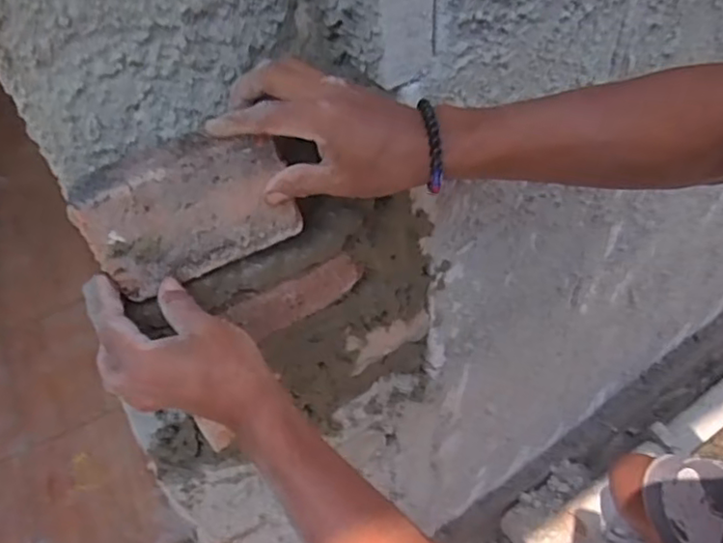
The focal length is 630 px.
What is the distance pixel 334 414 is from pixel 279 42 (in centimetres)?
41.1

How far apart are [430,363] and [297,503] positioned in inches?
15.44

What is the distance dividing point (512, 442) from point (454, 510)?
0.20 meters

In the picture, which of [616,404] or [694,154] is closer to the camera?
[694,154]

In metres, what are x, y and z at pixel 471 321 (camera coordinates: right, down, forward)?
(0.127, 0.057, 0.724)

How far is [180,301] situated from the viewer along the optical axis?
43.5 cm

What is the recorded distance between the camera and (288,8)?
1.415 feet

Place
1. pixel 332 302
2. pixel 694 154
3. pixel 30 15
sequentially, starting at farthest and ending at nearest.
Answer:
pixel 332 302 > pixel 694 154 > pixel 30 15

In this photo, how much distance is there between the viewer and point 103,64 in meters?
0.39

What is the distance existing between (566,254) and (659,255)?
288 mm

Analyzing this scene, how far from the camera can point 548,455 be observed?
1298mm

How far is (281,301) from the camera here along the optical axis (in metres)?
0.53

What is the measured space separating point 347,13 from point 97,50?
163 millimetres

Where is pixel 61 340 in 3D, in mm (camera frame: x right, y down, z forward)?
(-778, 179, 1626)

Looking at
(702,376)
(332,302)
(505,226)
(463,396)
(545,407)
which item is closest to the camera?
(332,302)

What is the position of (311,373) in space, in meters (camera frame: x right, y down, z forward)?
(-0.050, 0.101, 0.622)

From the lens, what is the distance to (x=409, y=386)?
0.75 m

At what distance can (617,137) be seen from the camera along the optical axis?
0.41m

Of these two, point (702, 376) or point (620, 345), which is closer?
point (620, 345)

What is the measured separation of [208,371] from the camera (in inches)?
15.83

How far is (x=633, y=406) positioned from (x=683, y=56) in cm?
92.7

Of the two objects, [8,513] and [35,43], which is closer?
[35,43]

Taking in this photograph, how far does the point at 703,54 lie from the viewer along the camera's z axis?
66.0cm
